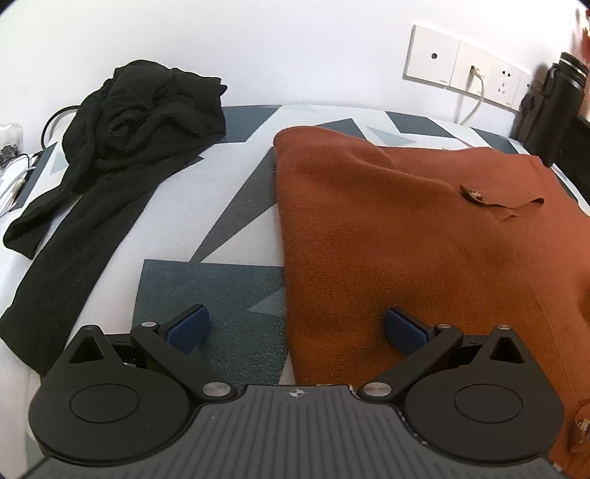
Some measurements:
<question>Estimate depth: the spot at pixel (330, 133).</question>
<answer>approx. 241 millimeters</answer>
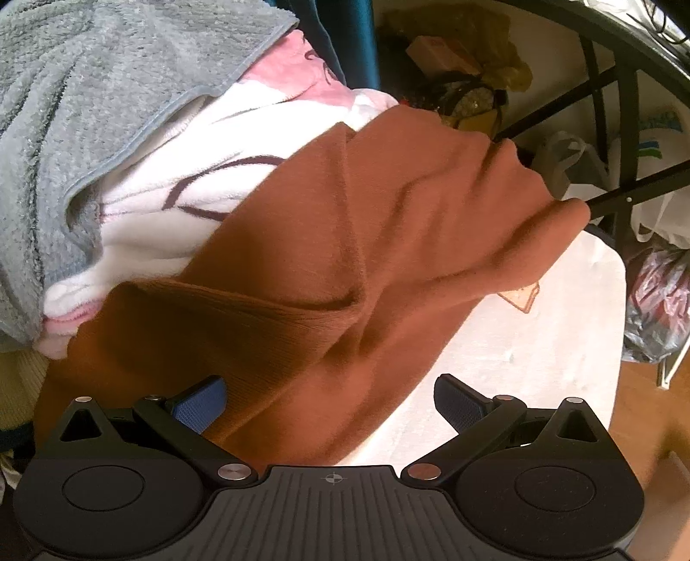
<question>Estimate depth: the spot at pixel (269, 98).</question>
<answer>approx. 206 millimeters</answer>
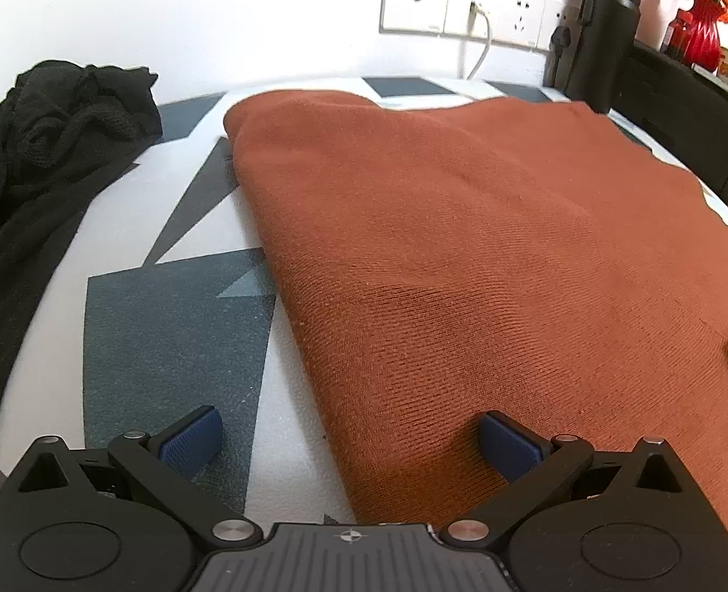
<question>Estimate depth: the spot at pixel (163, 334).</question>
<answer>approx. 179 millimeters</answer>
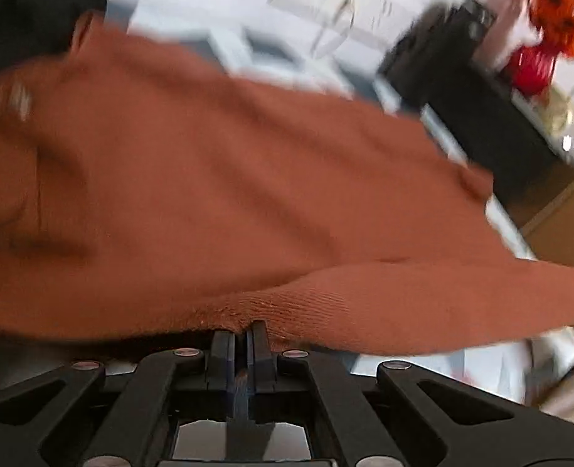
<question>Estimate depth: the spot at pixel (295, 139).</question>
<answer>approx. 492 millimeters</answer>
